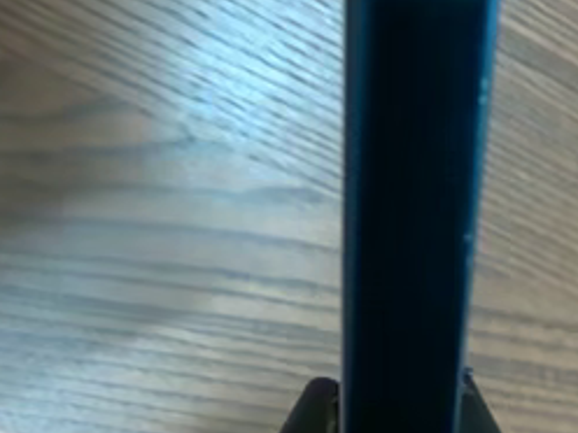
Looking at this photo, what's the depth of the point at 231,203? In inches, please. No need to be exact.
11 in
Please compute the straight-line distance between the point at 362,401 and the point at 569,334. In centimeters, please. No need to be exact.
31 cm
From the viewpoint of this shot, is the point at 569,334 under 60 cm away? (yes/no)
yes
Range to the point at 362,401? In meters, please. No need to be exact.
0.06 m
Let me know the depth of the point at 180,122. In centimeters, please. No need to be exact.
27 cm
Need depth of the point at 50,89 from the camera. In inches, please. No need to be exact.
10 in
